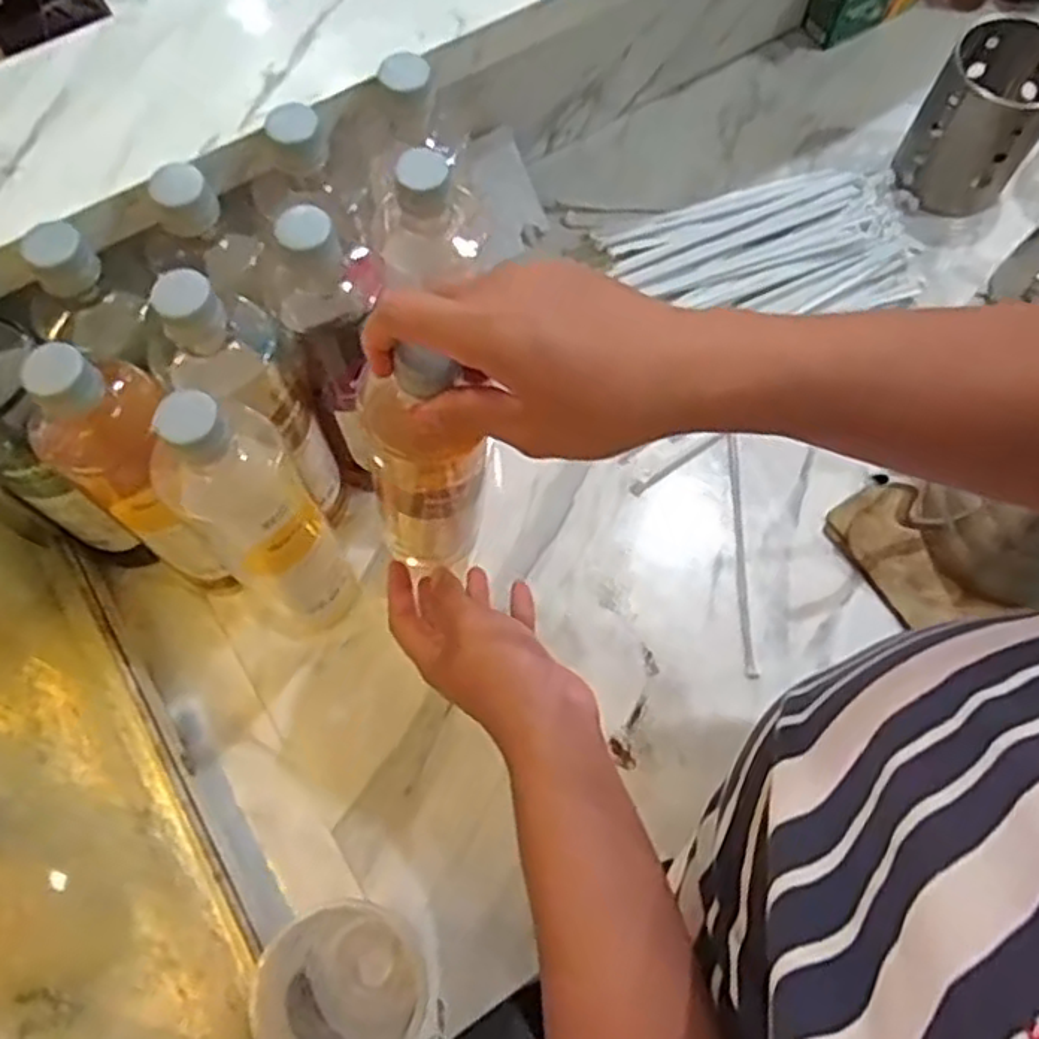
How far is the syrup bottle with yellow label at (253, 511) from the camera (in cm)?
51.8
